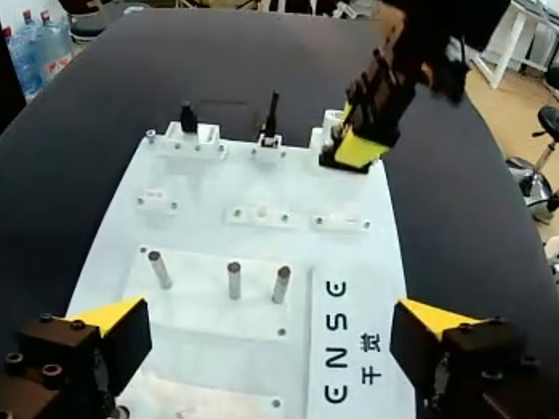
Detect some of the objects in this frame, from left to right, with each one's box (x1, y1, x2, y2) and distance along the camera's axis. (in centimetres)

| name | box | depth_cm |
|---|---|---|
| plastic water bottle | [3, 27, 42, 99] | 142.9 |
| plastic water bottle | [37, 10, 72, 83] | 159.4 |

